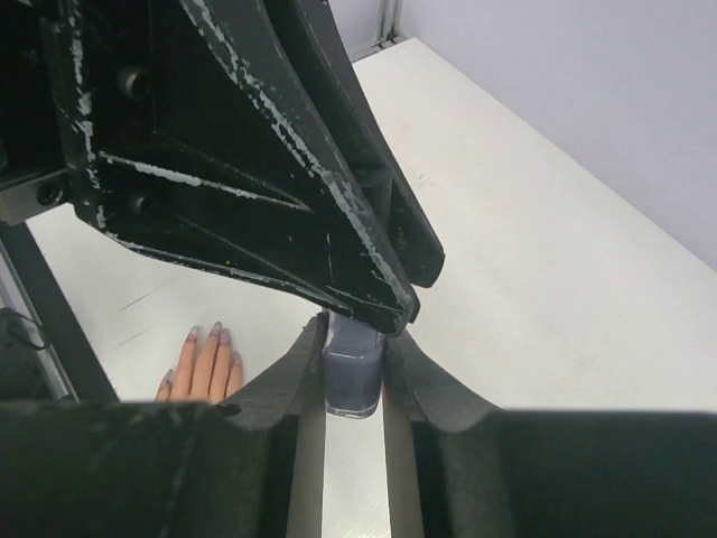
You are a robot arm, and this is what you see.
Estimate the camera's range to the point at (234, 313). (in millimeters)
519 millimeters

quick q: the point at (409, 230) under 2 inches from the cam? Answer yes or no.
no

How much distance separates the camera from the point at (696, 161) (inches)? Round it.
21 inches

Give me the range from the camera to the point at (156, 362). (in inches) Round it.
19 inches

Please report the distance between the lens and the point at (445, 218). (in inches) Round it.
24 inches

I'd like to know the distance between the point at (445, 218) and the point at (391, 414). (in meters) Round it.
0.55 meters

